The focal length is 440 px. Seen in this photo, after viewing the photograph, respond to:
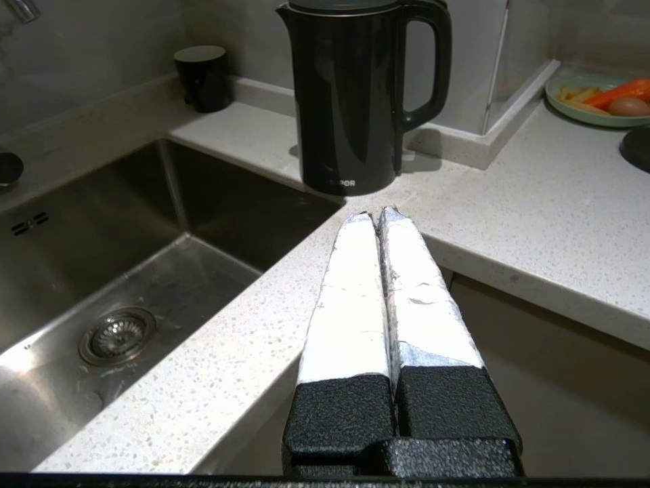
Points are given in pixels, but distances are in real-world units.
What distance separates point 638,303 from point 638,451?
0.248m

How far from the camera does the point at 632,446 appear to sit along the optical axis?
0.547m

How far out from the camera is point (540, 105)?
0.783 metres

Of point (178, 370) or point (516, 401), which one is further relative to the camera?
point (516, 401)

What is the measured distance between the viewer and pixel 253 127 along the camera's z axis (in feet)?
2.512

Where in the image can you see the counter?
(552, 204)

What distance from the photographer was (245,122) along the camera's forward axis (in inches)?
30.78

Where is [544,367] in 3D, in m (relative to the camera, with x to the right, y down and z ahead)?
(0.278, 0.157, 0.549)

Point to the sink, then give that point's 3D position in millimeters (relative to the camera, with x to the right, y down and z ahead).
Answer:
[105, 285], at (-354, 66, 717)

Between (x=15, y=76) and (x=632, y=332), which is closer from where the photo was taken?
(x=632, y=332)

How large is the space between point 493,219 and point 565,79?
451 mm

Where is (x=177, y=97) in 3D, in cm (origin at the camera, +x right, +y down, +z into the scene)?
(-27.9, -27.6, 84.1)

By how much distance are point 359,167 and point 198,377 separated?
0.319m

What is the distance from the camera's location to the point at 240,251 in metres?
0.767

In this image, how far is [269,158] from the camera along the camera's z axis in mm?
687

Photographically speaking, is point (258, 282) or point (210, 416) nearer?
point (210, 416)

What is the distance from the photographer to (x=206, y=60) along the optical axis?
0.747m

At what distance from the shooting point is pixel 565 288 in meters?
0.456

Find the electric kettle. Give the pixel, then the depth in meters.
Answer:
(349, 95), 0.512 meters

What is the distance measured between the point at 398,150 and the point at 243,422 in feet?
1.284
